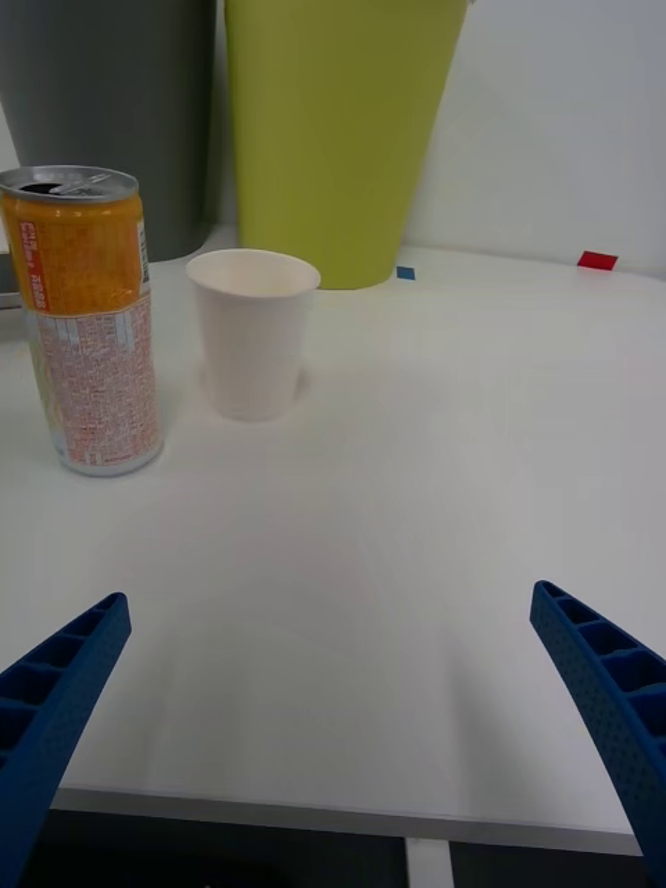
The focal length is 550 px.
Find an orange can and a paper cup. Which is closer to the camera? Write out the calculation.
Orange can: at (85, 318), depth ≈ 21.9 cm
Paper cup: at (254, 333), depth ≈ 28.0 cm
Compare the depths: 21.9 < 28.0
Closer to the camera: orange can
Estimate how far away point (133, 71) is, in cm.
41.1
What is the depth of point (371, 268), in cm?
51.4
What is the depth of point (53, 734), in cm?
9.7
